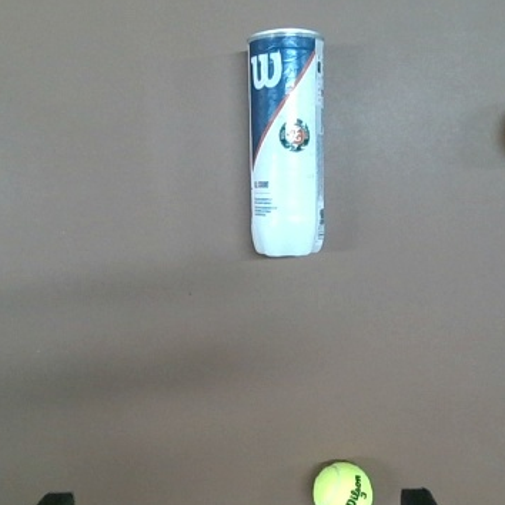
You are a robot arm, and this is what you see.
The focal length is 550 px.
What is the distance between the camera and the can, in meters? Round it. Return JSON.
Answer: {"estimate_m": 0.50}
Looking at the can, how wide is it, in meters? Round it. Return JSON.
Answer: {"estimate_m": 0.07}
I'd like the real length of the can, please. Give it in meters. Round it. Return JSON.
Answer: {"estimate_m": 0.21}
